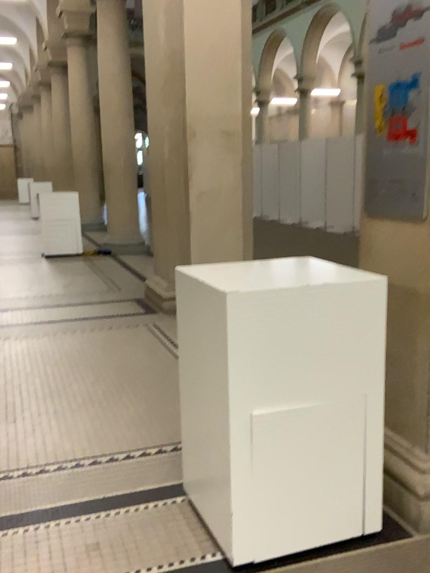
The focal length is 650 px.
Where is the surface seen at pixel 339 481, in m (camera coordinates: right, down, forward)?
(0.45, 0.71, 2.32)

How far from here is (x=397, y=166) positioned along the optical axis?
253 centimetres

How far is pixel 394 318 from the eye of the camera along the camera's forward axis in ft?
8.81

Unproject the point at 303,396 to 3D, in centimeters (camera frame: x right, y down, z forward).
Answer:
(30, 38, 221)

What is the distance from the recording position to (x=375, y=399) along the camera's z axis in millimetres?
2295

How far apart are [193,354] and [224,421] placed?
29cm

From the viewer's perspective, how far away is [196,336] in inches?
91.8

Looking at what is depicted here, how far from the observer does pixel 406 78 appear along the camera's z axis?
244 centimetres

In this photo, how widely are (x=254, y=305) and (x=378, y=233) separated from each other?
0.86 metres

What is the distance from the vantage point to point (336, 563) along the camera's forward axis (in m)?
2.26

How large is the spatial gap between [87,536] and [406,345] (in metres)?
1.47

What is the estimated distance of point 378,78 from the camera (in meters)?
2.57

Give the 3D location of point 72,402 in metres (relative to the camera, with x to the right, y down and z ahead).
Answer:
(-0.85, 0.70, 3.86)

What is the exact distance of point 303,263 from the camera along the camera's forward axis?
2.26 m

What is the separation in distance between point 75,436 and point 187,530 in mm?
1128

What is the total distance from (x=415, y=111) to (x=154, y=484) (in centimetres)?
189

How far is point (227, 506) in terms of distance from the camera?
7.27ft
